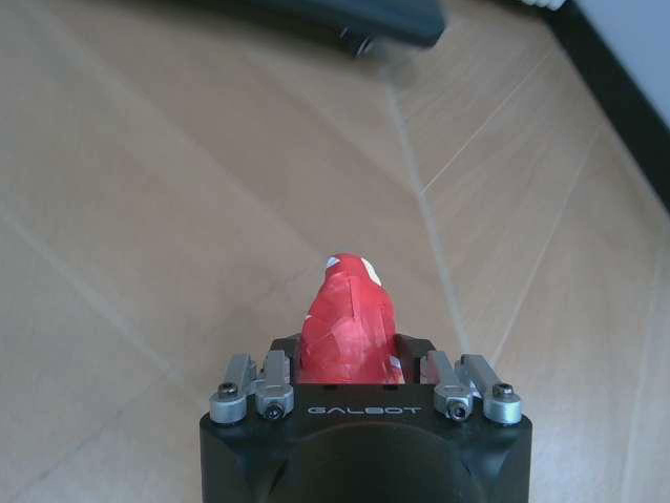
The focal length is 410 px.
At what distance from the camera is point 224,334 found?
0.28 metres

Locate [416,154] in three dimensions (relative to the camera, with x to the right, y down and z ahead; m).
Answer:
(0.090, -0.107, 0.457)

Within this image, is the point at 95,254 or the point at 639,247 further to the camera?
the point at 639,247

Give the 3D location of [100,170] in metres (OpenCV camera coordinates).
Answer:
(-0.178, -0.061, 0.307)

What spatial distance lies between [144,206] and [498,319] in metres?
0.32

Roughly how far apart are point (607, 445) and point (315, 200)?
0.33 metres

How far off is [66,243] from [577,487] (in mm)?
418

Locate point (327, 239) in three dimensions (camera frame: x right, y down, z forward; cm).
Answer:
(-0.7, -1.0, 35.2)

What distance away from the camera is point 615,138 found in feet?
2.19

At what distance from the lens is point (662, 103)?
626mm

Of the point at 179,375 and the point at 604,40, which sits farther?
the point at 604,40

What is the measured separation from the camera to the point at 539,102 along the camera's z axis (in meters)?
0.64

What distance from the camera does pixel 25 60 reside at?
1.090 feet

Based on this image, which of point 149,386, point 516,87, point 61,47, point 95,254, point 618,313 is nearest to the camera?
point 149,386

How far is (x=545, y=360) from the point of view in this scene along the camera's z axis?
37.4 cm

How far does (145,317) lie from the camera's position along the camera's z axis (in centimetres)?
26.7

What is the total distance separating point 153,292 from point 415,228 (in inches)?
9.44

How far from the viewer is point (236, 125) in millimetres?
381

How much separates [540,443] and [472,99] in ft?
1.42

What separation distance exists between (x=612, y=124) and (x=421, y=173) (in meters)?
0.46

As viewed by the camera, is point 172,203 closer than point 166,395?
No

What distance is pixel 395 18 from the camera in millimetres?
423

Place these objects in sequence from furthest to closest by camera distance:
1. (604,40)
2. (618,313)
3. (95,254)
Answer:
1. (604,40)
2. (618,313)
3. (95,254)
